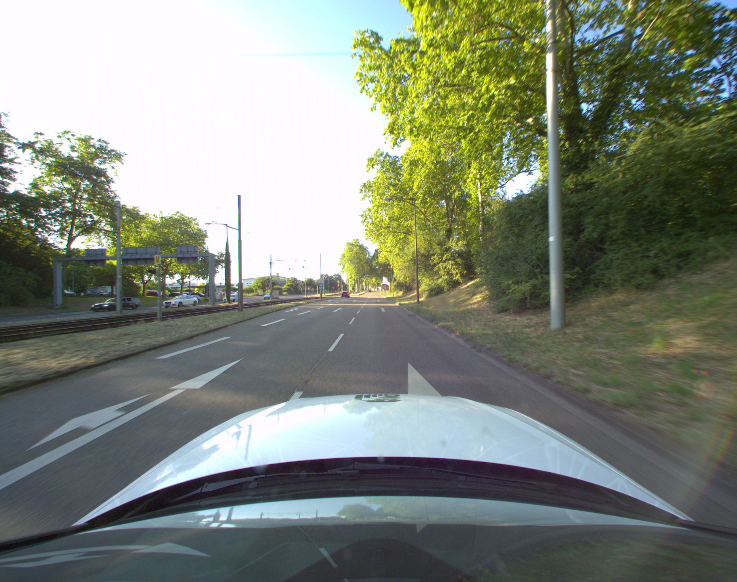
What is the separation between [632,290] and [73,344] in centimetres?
1613

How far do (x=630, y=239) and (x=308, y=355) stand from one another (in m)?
10.2

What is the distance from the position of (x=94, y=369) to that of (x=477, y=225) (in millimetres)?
21572

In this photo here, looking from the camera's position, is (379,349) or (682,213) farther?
(682,213)

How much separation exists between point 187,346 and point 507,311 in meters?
11.5

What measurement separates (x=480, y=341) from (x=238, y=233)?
58.4 ft

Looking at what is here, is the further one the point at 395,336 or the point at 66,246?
the point at 66,246

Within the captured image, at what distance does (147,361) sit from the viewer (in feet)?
21.3

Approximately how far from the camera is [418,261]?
1207 inches

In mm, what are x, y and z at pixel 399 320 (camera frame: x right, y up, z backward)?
(1353, -1600, -14489)

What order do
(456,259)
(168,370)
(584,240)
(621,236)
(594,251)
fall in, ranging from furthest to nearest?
(456,259) > (594,251) > (584,240) > (621,236) > (168,370)

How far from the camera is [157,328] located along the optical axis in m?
11.6

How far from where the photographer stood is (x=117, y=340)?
8590 millimetres

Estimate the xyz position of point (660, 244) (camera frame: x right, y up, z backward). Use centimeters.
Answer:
(826, 128, -796)

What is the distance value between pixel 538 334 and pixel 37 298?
50292 millimetres

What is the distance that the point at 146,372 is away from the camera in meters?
5.50

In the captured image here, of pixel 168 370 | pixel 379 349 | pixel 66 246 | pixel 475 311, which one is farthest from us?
pixel 66 246

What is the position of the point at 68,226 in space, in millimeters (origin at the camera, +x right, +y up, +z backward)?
(-35443, 7243, -32050)

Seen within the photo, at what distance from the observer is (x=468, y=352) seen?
22.3ft

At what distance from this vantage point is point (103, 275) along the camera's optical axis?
50.8 m

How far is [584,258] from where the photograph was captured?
980 centimetres

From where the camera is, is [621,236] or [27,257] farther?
[27,257]

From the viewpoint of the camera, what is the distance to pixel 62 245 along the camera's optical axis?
118 ft
